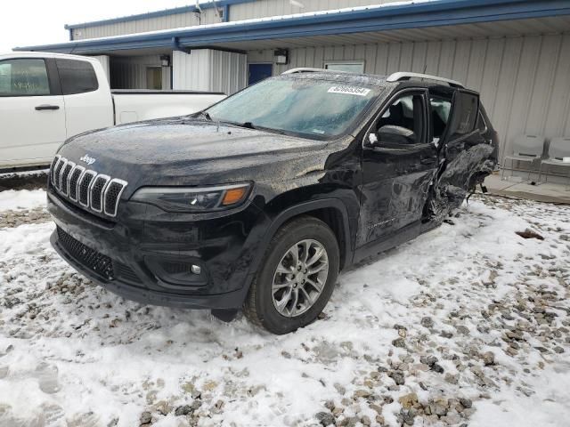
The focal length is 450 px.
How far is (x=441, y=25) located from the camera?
7941mm

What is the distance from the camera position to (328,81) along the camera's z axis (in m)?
3.95

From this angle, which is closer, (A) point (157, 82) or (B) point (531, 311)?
(B) point (531, 311)

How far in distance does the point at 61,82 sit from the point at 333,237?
5430mm

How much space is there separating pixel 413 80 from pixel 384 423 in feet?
9.60

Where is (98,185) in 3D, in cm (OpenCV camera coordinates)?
(-111, -17, 264)

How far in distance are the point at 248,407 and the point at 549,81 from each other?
898 centimetres

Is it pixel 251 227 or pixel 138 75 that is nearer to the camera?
pixel 251 227

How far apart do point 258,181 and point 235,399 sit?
1230 mm

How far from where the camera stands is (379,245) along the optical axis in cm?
370

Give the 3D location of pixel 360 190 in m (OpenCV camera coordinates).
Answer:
(0.55, -0.17, 3.28)

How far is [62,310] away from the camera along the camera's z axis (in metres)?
3.23

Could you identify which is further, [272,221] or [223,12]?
[223,12]

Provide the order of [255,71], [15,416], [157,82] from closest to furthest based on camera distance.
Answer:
[15,416] → [255,71] → [157,82]

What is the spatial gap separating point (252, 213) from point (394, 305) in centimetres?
166

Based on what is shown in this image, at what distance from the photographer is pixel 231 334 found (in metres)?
3.02

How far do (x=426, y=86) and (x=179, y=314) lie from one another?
297 cm

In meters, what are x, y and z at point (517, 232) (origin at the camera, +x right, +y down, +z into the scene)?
(2.89, 0.24, 5.52)

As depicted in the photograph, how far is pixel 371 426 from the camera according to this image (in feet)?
7.73

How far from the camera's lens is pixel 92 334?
9.73 feet

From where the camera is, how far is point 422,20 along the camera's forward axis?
26.6 ft

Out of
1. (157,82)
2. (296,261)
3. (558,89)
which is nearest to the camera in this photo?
(296,261)

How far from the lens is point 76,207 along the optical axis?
113 inches
